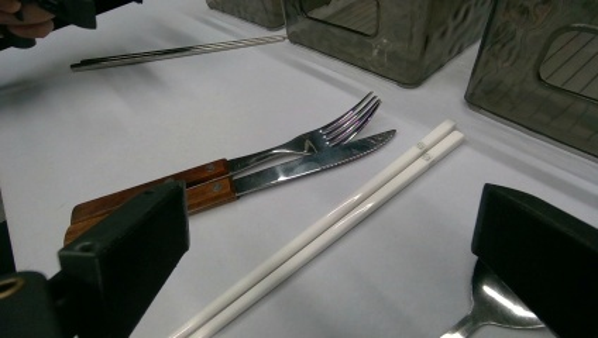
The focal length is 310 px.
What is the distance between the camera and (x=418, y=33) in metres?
0.20

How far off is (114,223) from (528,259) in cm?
9.7

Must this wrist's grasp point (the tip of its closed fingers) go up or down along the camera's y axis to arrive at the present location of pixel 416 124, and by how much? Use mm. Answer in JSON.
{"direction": "up", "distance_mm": 36}

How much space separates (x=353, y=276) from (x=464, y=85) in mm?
164

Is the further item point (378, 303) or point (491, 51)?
point (491, 51)

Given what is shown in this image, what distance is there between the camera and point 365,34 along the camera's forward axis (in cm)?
22.6

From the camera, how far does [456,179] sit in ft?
0.55

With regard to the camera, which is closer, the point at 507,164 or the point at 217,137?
the point at 507,164

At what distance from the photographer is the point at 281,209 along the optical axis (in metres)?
0.17

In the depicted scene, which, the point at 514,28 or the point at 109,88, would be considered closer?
the point at 514,28

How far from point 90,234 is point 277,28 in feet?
1.03

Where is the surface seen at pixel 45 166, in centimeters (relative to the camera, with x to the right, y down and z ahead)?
(-19.8, -0.2, 23.8)

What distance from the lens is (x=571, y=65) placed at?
0.14 m

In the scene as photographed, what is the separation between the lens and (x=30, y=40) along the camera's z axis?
27.5cm

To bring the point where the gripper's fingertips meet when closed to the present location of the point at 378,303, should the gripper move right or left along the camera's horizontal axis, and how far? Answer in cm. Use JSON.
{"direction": "right", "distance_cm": 2.6}

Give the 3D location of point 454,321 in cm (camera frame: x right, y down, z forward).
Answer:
(6.3, 6.2, 12.3)

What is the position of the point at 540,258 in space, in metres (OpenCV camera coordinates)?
(0.056, 0.021, 0.070)

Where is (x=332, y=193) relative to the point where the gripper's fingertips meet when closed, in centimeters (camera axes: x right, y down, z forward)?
(1.0, 0.7, 6.3)

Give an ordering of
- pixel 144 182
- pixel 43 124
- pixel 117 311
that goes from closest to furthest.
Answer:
pixel 117 311 < pixel 144 182 < pixel 43 124

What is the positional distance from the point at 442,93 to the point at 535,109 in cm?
6.0

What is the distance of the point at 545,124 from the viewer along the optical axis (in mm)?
170

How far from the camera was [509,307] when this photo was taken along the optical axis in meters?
0.12

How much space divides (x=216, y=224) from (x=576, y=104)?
19.8 centimetres

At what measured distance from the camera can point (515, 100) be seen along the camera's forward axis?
0.17 m

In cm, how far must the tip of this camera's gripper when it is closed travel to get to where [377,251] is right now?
5.7

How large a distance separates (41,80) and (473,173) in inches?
17.28

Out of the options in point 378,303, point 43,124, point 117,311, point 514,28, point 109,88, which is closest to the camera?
point 117,311
